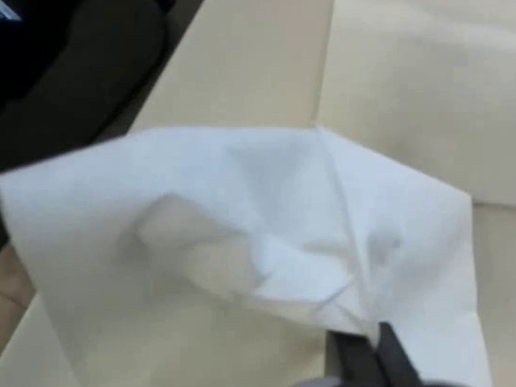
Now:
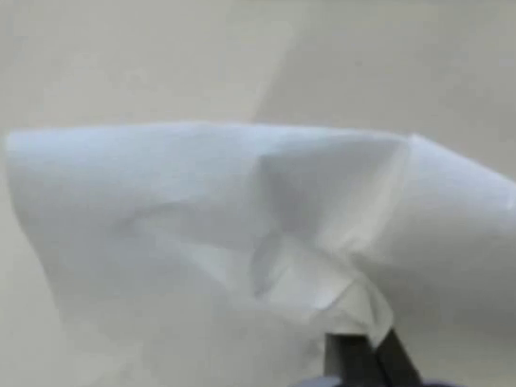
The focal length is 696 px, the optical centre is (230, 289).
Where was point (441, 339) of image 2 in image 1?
out of view
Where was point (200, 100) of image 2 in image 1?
hidden
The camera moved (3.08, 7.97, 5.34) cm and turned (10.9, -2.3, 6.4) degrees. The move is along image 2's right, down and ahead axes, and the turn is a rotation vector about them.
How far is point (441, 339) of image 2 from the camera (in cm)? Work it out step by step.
Same point in image 1: out of view, so can't triangulate
Depth by eye ≈ 17.4 cm
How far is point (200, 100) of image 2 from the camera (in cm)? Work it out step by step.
Same point in image 1: hidden, so can't triangulate
Depth by eye ≈ 18.3 cm
